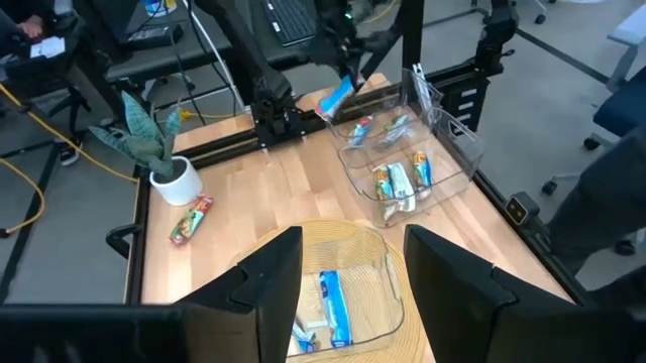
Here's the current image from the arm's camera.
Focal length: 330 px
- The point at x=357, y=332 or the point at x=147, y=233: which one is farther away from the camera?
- The point at x=147, y=233 is further away.
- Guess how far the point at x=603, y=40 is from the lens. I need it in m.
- Maybe 2.50 m.
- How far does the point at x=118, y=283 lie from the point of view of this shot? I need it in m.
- Close to 1.69 m.
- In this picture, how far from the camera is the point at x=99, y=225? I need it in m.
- The depth is 1.98 m.
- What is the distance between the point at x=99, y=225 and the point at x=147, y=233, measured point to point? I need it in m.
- It comes to 1.59 m.
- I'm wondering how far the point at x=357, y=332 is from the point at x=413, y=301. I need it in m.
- The distance is about 0.11 m.
